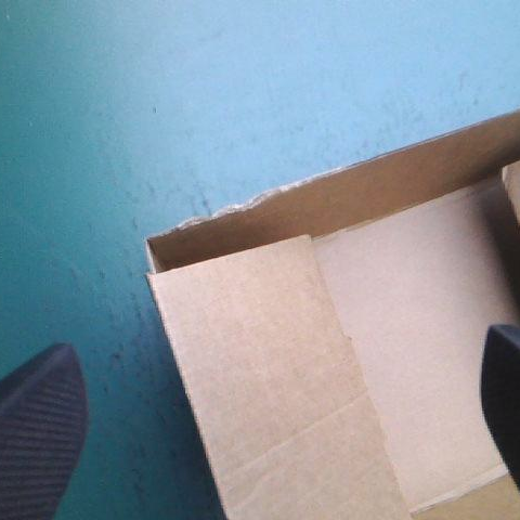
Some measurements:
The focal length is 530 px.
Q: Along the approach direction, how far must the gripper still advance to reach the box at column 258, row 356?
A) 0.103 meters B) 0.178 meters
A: A) 0.103 meters
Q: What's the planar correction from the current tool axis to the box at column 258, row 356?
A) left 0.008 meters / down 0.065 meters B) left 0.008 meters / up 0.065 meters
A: A) left 0.008 meters / down 0.065 meters
